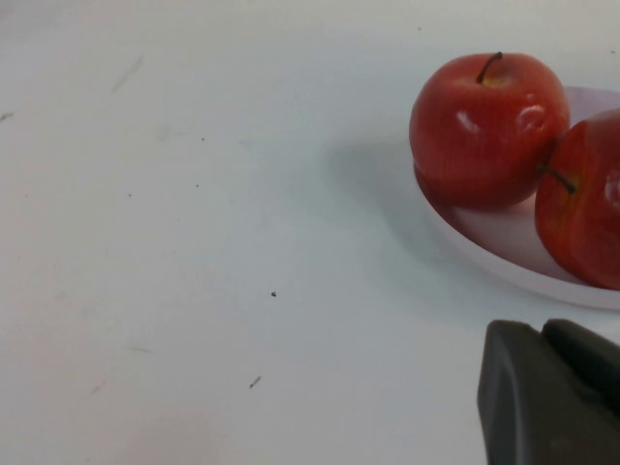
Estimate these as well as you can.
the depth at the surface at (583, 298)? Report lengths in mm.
269 millimeters
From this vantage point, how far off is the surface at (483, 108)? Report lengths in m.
0.279 meters
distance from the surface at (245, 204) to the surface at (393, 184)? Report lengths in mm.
91 millimeters
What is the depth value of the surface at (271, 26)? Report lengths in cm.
54.0 centimeters
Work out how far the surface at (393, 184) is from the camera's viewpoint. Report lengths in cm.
35.8 centimeters
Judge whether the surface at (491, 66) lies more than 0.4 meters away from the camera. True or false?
false
